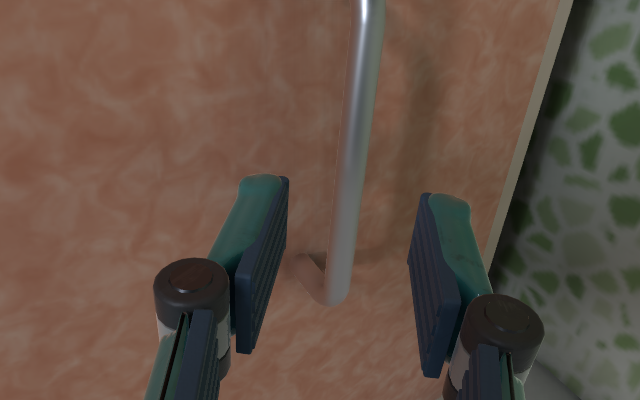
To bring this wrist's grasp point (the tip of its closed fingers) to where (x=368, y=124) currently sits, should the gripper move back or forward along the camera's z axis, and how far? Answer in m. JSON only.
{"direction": "forward", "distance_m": 0.021}

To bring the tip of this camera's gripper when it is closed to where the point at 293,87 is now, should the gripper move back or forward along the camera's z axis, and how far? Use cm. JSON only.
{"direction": "forward", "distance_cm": 4.2}

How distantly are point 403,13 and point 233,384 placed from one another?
179 millimetres

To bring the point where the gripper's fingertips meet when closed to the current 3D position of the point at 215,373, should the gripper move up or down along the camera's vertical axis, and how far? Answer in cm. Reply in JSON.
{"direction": "down", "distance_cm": 2.1}

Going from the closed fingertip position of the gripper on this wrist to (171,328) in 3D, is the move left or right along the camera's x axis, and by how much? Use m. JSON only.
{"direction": "left", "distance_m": 0.037}

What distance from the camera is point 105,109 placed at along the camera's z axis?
0.491 feet

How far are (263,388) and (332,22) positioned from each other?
17.6 cm

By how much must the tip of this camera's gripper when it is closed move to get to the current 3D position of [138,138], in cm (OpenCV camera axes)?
(-6.4, -3.2, 2.3)

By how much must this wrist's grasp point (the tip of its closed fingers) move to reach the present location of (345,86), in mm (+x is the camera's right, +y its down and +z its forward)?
(0, -47, 17)

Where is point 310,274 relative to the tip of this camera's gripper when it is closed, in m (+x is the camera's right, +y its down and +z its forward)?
(-0.011, 0.017, 0.073)

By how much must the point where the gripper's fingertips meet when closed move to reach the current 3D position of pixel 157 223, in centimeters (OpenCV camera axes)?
(-6.4, -0.5, 4.2)

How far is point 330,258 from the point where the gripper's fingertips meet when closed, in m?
0.049

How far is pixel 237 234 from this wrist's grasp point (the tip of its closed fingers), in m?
0.033

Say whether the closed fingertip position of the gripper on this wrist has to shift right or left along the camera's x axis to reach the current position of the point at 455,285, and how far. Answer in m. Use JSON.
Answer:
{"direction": "right", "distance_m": 0.021}

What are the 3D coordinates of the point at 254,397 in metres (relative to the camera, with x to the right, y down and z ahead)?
(-0.033, 0.098, 0.253)

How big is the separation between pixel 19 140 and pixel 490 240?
240 mm

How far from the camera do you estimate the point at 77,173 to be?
0.155 metres

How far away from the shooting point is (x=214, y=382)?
0.098 metres

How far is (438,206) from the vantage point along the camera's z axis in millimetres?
132

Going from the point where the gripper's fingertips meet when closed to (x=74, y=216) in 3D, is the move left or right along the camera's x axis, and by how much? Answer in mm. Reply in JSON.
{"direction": "left", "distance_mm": 85}
